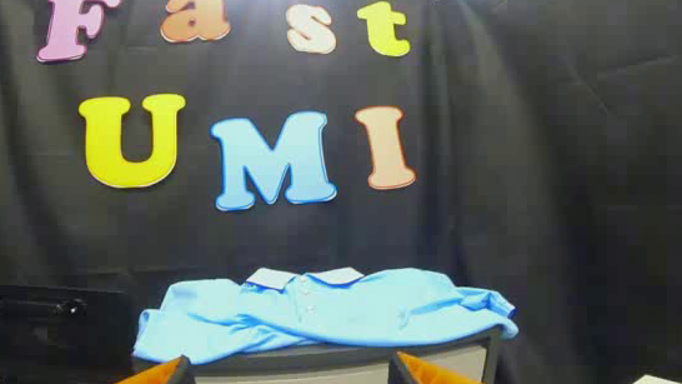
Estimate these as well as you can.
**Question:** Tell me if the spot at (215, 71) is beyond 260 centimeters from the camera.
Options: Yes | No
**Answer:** No

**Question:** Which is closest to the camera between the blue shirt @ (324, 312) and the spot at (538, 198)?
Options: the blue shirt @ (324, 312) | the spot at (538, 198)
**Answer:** the blue shirt @ (324, 312)

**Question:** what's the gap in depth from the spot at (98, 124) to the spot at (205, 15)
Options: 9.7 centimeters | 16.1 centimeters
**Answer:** 16.1 centimeters

